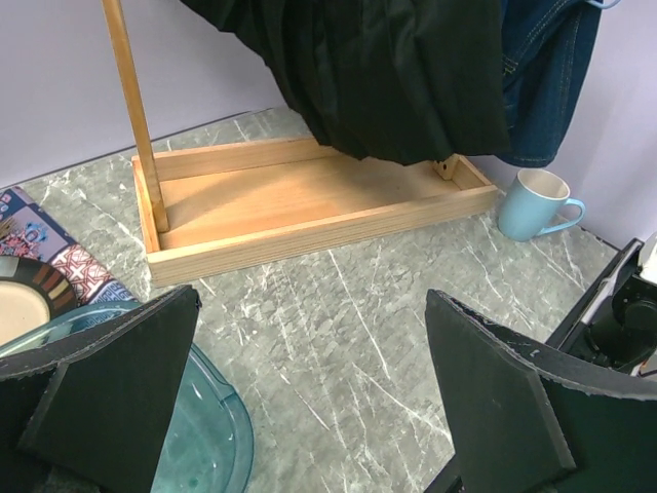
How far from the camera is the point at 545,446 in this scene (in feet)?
0.222

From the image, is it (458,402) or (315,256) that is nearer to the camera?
(458,402)

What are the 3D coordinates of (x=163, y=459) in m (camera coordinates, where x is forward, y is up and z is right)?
(0.392, -0.207, -0.161)

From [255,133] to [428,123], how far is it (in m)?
0.471

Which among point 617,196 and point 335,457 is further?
point 617,196

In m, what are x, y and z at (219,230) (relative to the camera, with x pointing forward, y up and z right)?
(0.611, 0.028, -0.164)

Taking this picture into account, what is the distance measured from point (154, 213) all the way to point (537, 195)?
0.564 m

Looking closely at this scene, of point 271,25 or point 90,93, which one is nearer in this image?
point 271,25

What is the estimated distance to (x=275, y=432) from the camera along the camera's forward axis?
1.386ft

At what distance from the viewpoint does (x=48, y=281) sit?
0.491 meters

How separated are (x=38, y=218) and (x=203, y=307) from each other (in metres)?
0.289

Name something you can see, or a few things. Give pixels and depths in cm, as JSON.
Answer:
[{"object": "light blue mug", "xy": [536, 202], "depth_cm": 61.5}]

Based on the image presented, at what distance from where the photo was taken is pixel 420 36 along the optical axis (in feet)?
1.243

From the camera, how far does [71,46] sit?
0.599 metres

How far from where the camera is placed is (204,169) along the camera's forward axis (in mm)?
690

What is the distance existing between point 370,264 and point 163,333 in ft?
1.640

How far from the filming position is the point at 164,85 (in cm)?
73.5

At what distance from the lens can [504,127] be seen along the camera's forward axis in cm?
41.9
